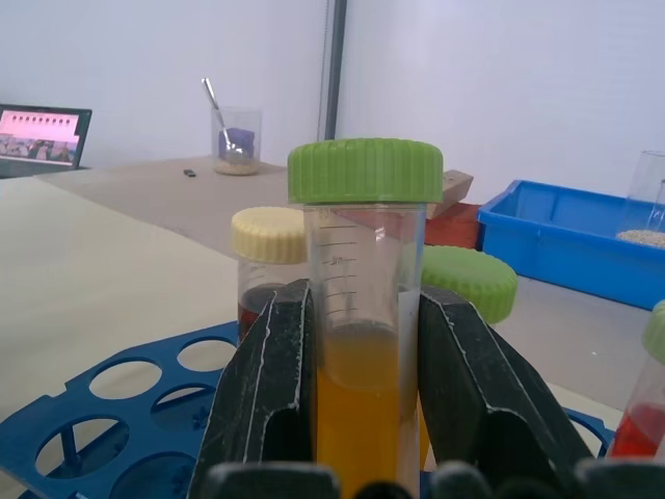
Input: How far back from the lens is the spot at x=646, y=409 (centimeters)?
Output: 12.3 centimeters
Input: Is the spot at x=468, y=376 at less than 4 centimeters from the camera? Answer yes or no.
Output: no
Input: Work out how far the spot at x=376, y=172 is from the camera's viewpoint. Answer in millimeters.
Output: 74 millimeters
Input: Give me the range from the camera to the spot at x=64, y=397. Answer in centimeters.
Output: 15.4 centimeters
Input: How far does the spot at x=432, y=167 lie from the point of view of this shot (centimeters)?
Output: 8.0 centimeters
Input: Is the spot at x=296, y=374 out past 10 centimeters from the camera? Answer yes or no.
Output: no
